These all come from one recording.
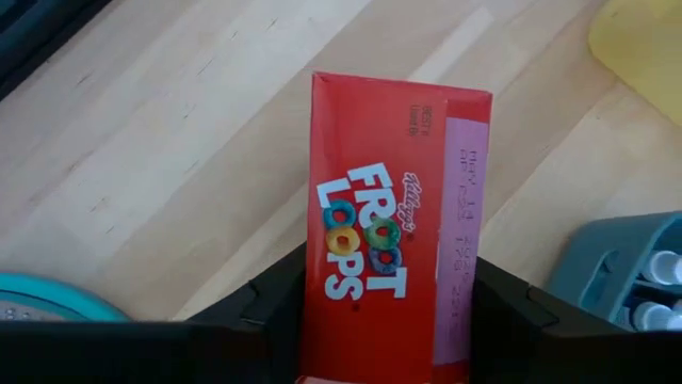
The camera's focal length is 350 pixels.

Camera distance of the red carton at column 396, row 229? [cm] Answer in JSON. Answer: {"value_cm": 7.4}
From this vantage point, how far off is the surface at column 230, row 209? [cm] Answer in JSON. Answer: {"value_cm": 19.2}
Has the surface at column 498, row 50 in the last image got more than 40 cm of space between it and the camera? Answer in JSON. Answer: {"value": false}
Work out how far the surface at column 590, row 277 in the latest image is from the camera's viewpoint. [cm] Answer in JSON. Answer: {"value_cm": 17.8}
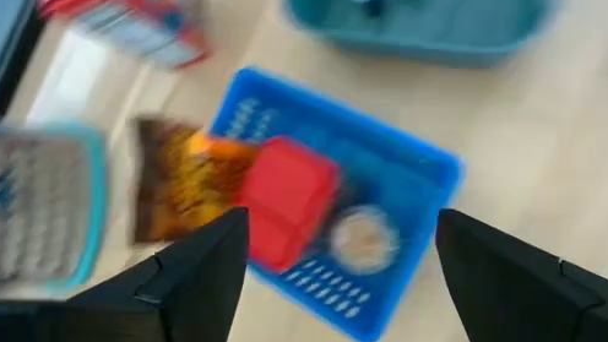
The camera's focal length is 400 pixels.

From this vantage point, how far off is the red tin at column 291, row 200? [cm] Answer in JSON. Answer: {"value_cm": 20.8}
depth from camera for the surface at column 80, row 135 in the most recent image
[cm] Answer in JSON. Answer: {"value_cm": 36.6}
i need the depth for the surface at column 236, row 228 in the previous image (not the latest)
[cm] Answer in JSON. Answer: {"value_cm": 19.2}
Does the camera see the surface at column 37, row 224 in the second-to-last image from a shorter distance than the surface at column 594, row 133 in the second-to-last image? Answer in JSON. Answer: {"value": true}
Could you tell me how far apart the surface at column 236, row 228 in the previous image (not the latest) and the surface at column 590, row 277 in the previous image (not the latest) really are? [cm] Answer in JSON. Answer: {"value_cm": 19.1}
